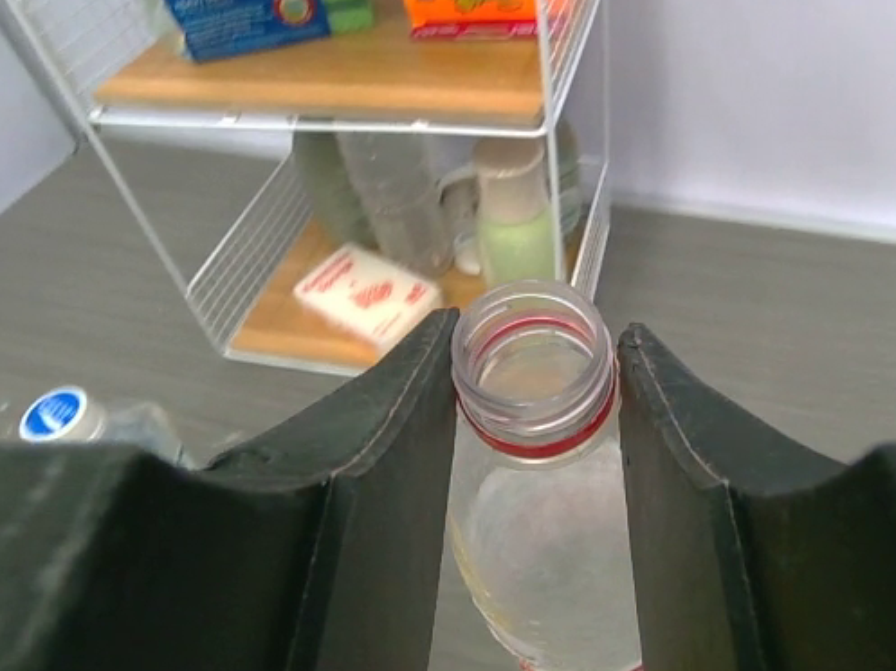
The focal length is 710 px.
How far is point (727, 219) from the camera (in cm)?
67.4
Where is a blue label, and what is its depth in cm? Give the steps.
Position in the image: (53, 413)
Opposite edges: (26, 414), (80, 414)
Size in the image = 80 - 26 = 54 px
True size ~ 2.6 cm
Distance = focal length * true size / size in the image = 710 * 2.6 / 54 = 34.2 cm
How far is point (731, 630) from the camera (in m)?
0.062
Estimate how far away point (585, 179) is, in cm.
62.6
